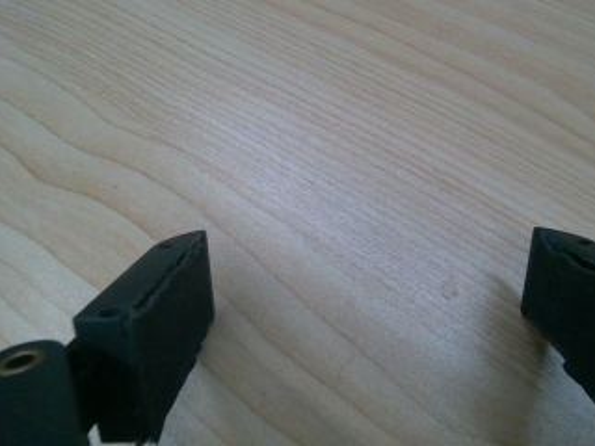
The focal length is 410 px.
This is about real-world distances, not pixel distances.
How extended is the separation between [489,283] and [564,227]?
29mm

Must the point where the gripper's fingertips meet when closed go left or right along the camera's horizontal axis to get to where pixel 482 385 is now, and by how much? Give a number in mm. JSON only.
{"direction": "right", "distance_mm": 24}

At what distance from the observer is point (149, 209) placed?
0.395 ft

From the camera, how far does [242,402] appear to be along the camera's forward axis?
0.304ft

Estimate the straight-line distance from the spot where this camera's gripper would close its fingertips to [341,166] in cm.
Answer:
2.7

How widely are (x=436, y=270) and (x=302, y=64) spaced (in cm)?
8.9

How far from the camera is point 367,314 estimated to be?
10.0cm

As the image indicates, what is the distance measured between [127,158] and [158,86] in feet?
0.10

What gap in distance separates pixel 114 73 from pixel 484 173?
132 mm

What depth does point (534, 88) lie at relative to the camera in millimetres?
133

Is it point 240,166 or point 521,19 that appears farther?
point 521,19

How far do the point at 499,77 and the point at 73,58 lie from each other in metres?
0.15

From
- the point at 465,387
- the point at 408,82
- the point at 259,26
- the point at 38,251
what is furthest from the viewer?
the point at 259,26

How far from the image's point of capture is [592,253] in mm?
69

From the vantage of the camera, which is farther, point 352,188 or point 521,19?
point 521,19

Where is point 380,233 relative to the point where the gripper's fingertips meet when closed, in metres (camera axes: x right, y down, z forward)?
(0.004, -0.004, -0.001)

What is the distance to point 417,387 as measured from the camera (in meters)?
0.09

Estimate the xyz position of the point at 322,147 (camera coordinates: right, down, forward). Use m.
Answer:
(0.008, -0.024, 0.127)

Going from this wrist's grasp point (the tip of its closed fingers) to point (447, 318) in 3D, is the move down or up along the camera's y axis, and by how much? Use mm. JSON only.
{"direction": "down", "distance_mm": 17}

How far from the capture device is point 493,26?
15.0 cm

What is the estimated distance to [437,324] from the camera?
9.7 cm

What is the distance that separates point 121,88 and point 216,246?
0.07 m

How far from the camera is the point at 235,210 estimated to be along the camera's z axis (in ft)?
0.39

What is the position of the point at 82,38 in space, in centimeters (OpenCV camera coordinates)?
(-8.2, -7.1, 16.2)

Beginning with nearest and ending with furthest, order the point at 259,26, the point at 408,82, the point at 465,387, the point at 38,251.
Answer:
the point at 465,387
the point at 38,251
the point at 408,82
the point at 259,26

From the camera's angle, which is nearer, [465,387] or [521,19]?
[465,387]

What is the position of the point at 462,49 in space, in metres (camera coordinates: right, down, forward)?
(0.061, -0.065, 0.145)
